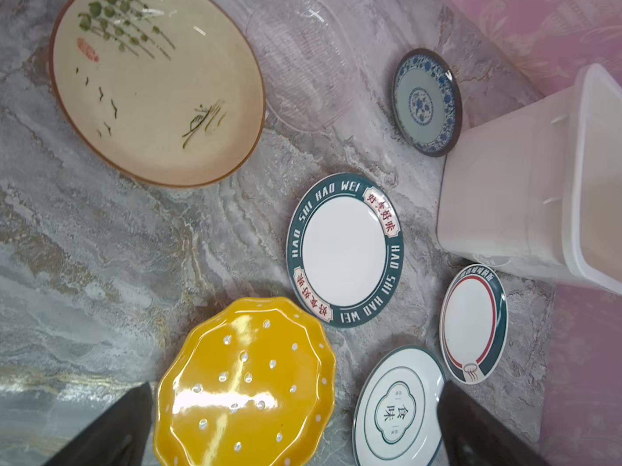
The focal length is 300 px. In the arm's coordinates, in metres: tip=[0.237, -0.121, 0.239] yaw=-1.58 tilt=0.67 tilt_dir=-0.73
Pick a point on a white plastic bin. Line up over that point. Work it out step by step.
White plastic bin: pixel (559, 202)
Where the gripper would land: (183, 289)
Error right in the image ≈ 0.353 m
Error up in the image ≈ 0.084 m
Image right, in the arm's axes = (cos(yaw), sin(yaw)) = (cos(-1.58), sin(-1.58)) = (-0.009, -1.000)
Image up, in the arm's axes = (-sin(yaw), cos(yaw)) = (1.000, -0.009)
Move = error right × image right + error up × image up = 0.353 × (-0.009, -1.000) + 0.084 × (1.000, -0.009) = (0.081, -0.354) m
Goal = tip + move = (0.237, -0.121) + (0.081, -0.354) = (0.318, -0.475) m
Length of the move = √(0.081² + (-0.354)²) = 0.363 m
Already lined up (within 0.02 m)? 0.363 ≥ 0.02, so no
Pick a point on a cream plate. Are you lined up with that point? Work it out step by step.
Cream plate: pixel (155, 70)
Where the gripper would land: (183, 289)
Error right in the image ≈ -0.028 m
Error up in the image ≈ 0.201 m
Image right, in the arm's axes = (cos(yaw), sin(yaw)) = (cos(-1.58), sin(-1.58)) = (-0.009, -1.000)
Image up, in the arm's axes = (-sin(yaw), cos(yaw)) = (1.000, -0.009)
Move = error right × image right + error up × image up = -0.028 × (-0.009, -1.000) + 0.201 × (1.000, -0.009) = (0.201, 0.026) m
Goal = tip + move = (0.237, -0.121) + (0.201, 0.026) = (0.438, -0.095) m
Length of the move = √(0.201² + 0.026²) = 0.203 m
Lined up (within 0.02 m)? 0.203 ≥ 0.02, so no
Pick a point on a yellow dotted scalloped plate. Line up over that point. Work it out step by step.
Yellow dotted scalloped plate: pixel (246, 392)
Where the gripper would land: (183, 289)
Error right in the image ≈ 0.064 m
Error up in the image ≈ -0.107 m
Image right, in the arm's axes = (cos(yaw), sin(yaw)) = (cos(-1.58), sin(-1.58)) = (-0.009, -1.000)
Image up, in the arm's axes = (-sin(yaw), cos(yaw)) = (1.000, -0.009)
Move = error right × image right + error up × image up = 0.064 × (-0.009, -1.000) + (-0.107) × (1.000, -0.009) = (-0.108, -0.063) m
Goal = tip + move = (0.237, -0.121) + (-0.108, -0.063) = (0.129, -0.184) m
Length of the move = √((-0.108)² + (-0.063)²) = 0.125 m
Already lined up (within 0.02 m)? 0.125 ≥ 0.02, so no
